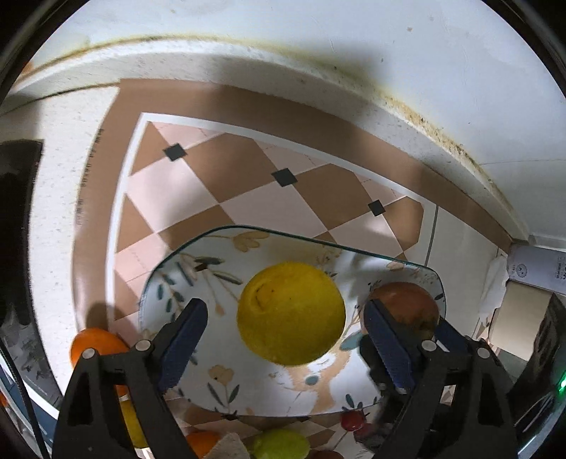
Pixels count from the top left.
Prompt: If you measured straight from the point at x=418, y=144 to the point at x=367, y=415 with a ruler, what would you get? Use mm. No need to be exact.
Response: The distance of the point at x=418, y=144 from the point at x=367, y=415 is about 323mm.

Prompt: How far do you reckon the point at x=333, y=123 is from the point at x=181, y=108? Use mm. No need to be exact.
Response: From the point at x=333, y=123 to the point at x=181, y=108 it is 118mm.

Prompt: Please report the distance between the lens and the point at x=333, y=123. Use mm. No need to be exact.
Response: From the lens, the point at x=333, y=123 is about 151mm away.

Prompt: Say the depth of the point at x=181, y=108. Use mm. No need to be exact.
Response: Seen from the camera, the point at x=181, y=108 lies at a depth of 126mm.

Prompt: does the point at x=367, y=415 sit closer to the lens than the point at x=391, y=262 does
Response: no

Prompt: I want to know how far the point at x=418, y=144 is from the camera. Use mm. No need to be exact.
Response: The range from the camera to the point at x=418, y=144 is 145mm.

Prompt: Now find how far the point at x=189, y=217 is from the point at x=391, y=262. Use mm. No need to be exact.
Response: The distance separating the point at x=391, y=262 and the point at x=189, y=217 is roughly 148mm.

